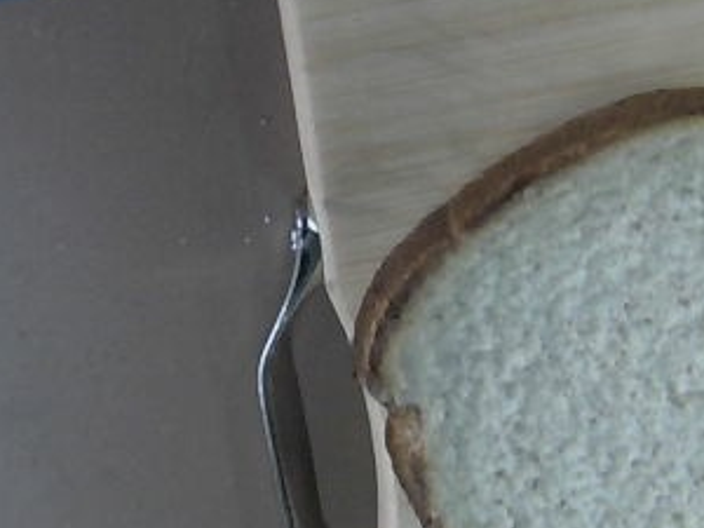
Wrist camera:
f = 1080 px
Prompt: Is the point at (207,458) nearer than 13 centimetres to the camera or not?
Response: no

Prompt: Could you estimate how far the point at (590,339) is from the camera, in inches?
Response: 8.5 inches

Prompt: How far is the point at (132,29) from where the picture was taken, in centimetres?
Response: 20.9 centimetres

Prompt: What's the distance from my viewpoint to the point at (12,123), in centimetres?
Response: 21.2 centimetres

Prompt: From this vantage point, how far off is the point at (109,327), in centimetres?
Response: 22.9 centimetres

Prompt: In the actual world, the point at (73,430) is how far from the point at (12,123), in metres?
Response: 0.070 metres

